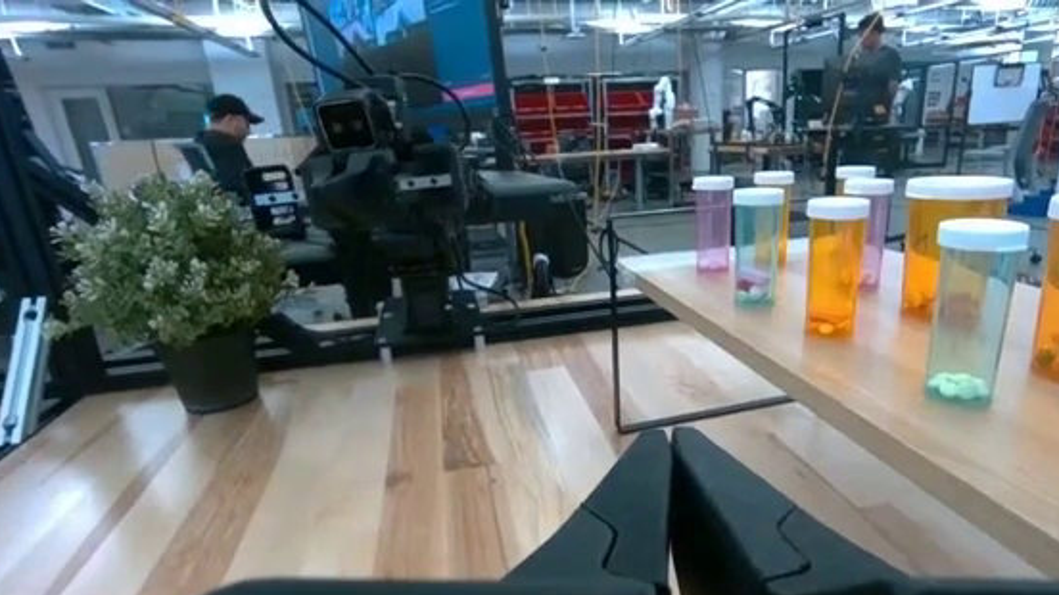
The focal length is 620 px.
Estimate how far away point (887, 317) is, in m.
0.319
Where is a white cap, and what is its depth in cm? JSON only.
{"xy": [967, 233], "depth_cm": 21.1}
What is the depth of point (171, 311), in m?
0.509
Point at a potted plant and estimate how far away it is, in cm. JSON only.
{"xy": [177, 285], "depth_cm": 51.1}
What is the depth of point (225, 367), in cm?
58.9
